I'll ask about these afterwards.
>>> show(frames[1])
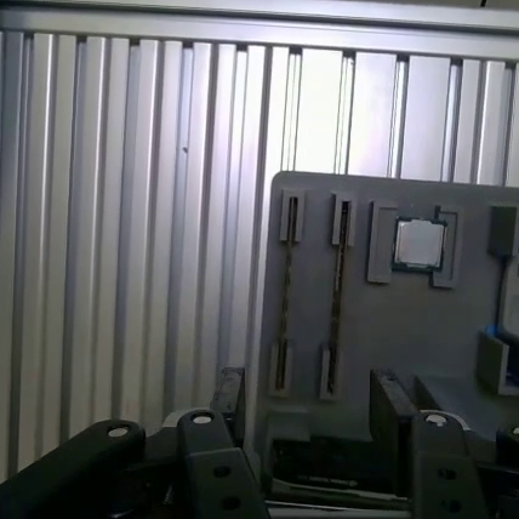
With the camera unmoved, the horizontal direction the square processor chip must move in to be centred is left.
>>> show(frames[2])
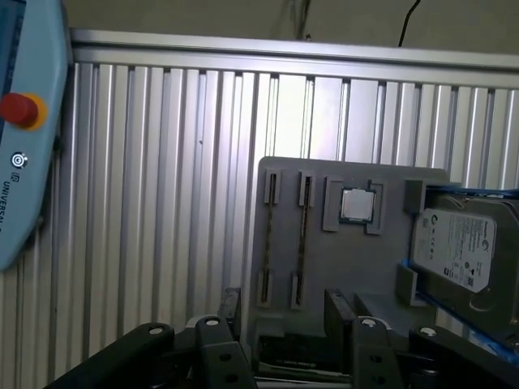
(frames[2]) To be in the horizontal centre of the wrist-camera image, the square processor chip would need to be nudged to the left.
